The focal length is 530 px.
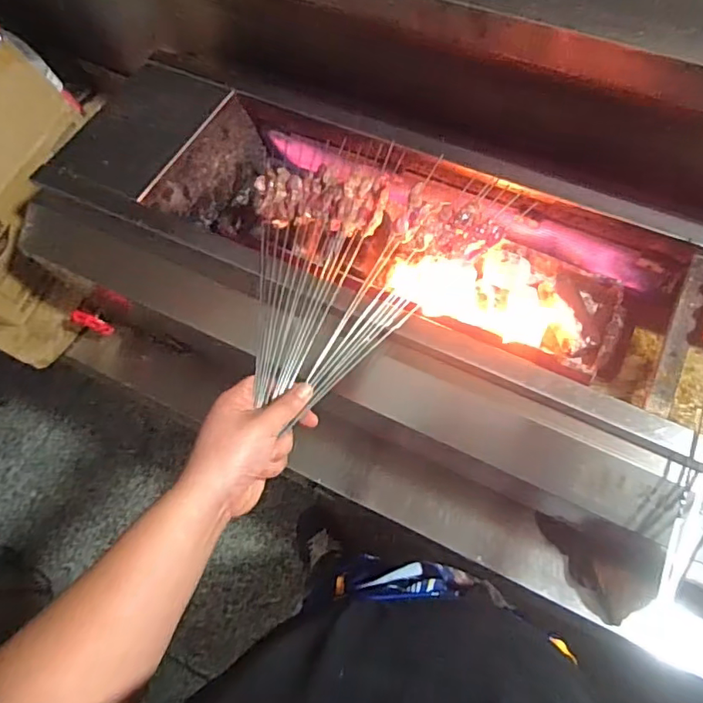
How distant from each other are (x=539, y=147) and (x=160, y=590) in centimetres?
62.2

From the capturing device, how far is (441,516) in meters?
0.660

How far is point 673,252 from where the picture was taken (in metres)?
0.526

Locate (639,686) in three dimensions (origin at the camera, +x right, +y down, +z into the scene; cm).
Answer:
(65.5, 75.4, 115.1)

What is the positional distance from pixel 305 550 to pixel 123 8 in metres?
1.241

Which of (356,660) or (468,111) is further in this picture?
(468,111)

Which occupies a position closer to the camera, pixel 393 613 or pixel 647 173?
pixel 393 613

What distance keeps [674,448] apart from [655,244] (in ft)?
0.783

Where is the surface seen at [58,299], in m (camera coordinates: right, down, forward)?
(-0.439, -0.085, 0.899)

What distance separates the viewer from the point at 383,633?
15.81 inches

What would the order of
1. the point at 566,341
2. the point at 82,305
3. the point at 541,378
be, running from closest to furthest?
1. the point at 541,378
2. the point at 566,341
3. the point at 82,305

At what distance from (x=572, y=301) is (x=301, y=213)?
32.1 cm

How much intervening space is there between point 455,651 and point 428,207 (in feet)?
1.332

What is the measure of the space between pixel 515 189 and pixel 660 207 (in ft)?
0.666

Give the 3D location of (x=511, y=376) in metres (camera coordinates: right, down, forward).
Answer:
(0.155, 0.024, 0.489)

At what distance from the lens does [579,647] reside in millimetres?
1202

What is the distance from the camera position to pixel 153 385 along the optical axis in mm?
874

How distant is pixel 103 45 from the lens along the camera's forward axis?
105.1 centimetres

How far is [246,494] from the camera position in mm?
477

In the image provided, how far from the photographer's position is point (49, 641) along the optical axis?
397 millimetres

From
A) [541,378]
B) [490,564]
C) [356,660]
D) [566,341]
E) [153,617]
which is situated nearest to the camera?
[356,660]

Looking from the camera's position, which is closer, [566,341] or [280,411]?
[280,411]

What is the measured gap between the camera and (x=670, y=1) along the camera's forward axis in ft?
1.304
